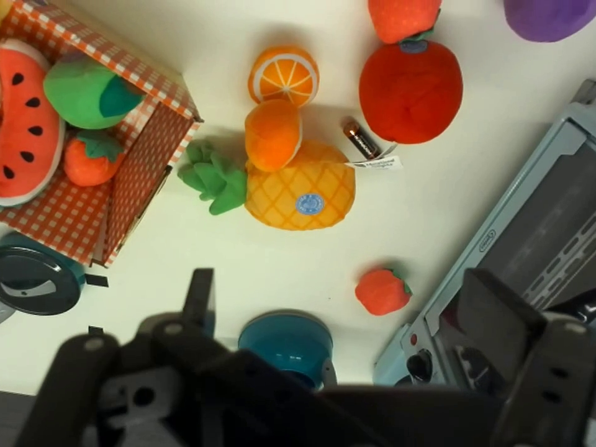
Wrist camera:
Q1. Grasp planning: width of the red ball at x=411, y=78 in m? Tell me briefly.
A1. A gripper closing on the red ball at x=411, y=78 needs an opening of about 0.079 metres.

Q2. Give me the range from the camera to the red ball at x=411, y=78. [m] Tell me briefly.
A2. From the lens, the red ball at x=411, y=78 is about 0.356 metres away.

